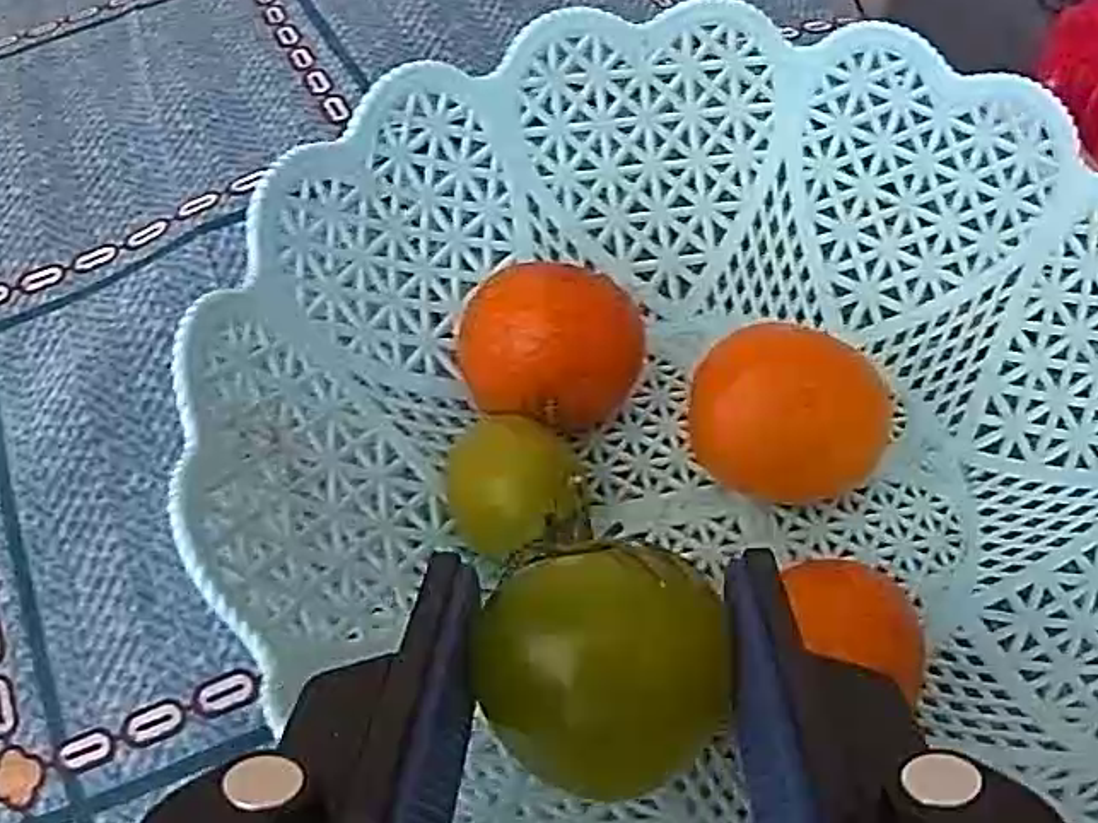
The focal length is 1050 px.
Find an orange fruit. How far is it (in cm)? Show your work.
Location: (549, 338)
Opposite edges: (457, 321), (640, 366)
Size in pixels = sqrt((640 - 457)^2 + (366 - 321)^2) = 188 px
True size: about 3.8 cm
Depth = focal length * true size / size in pixels = 1050 * 3.8 / 188 = 21.2 cm
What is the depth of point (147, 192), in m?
0.274
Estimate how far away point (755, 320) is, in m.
0.260
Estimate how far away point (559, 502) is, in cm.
19.6
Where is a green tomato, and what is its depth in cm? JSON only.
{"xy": [596, 654], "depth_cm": 10.9}
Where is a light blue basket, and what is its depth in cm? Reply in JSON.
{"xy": [1090, 509], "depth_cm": 20.8}
